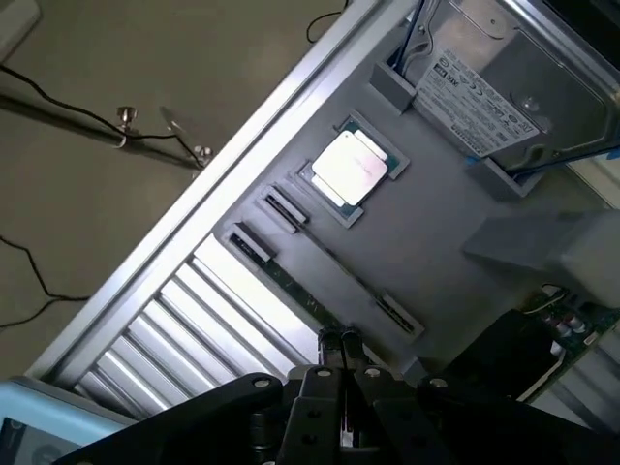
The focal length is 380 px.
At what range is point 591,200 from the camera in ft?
0.890

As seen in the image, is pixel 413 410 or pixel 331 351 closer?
pixel 413 410

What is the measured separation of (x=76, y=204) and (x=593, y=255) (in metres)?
1.352

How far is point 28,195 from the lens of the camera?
120.0cm

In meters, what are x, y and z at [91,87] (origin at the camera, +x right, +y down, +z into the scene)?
(-0.687, -0.471, 1.190)

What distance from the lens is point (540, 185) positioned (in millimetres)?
271

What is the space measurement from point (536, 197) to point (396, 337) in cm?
14.2

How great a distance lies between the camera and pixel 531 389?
20.2cm

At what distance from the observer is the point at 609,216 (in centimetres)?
13.8

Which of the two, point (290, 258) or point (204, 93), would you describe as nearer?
point (290, 258)

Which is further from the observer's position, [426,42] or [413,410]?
[426,42]

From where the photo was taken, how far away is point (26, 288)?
1.208 m

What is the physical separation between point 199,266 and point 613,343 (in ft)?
1.027

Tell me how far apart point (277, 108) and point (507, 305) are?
22.0 centimetres

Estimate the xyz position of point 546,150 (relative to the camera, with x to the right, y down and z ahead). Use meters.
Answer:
(0.116, -0.042, 0.184)

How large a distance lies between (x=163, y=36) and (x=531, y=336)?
1308 millimetres

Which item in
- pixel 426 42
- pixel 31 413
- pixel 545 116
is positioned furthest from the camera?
pixel 31 413

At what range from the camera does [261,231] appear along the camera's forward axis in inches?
11.15

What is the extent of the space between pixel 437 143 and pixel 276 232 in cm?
13.2

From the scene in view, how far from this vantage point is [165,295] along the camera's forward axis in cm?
29.4

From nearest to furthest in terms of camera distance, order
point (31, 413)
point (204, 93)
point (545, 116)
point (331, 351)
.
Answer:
point (331, 351)
point (545, 116)
point (31, 413)
point (204, 93)

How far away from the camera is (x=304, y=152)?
0.917 feet

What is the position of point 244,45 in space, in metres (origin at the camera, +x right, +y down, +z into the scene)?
(-0.197, -0.584, 1.153)
